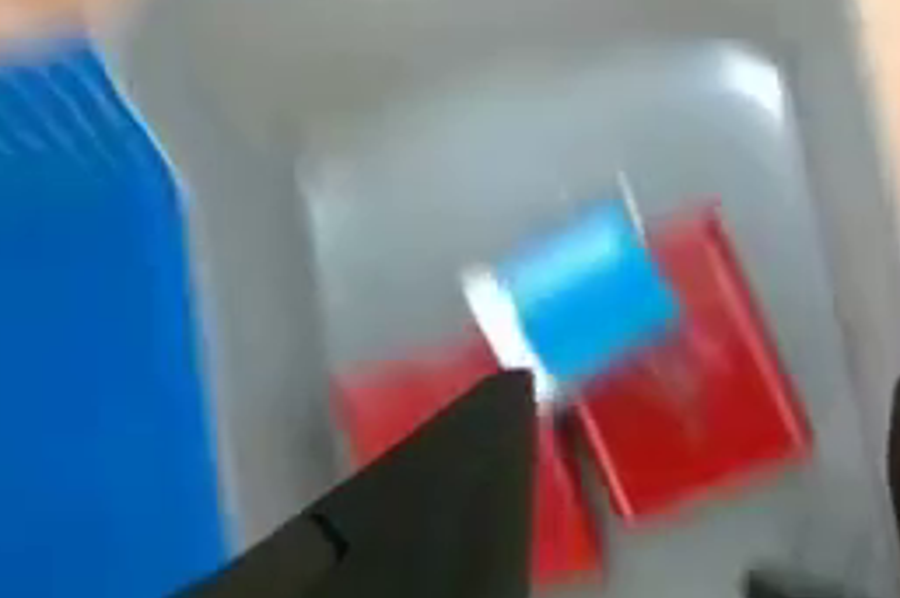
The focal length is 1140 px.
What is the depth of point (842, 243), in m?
0.25
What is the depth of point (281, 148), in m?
0.28
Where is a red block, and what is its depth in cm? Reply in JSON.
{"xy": [681, 403], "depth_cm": 24.1}
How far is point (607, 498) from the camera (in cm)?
26.5
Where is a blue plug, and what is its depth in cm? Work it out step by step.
Position in the image: (583, 285)
Edge pixels: (494, 352), (653, 262)
Span in pixels = √((653 - 494)² + (352 - 262)²) = 183 px
Actual span ≈ 3.5 cm
Depth = focal length · actual span / span in pixels = 1140 · 3.5 / 183 = 21.8 cm
